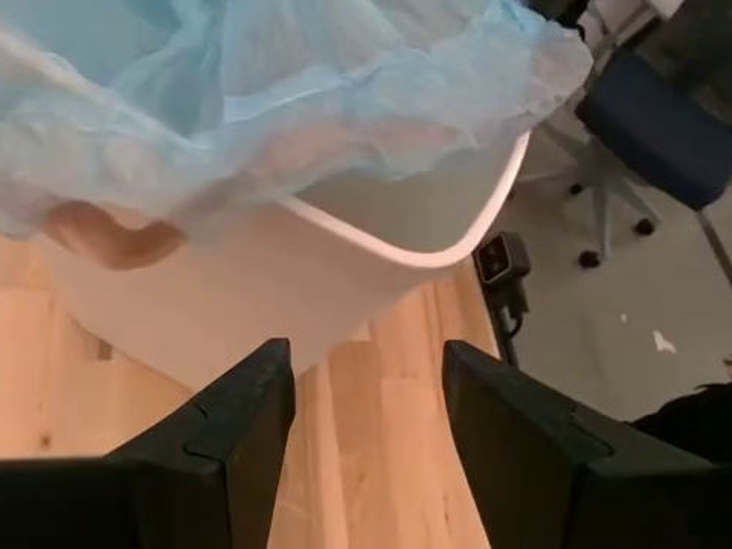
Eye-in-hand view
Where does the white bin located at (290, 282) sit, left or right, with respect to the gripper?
left
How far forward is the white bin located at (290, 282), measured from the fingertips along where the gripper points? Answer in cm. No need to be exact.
8
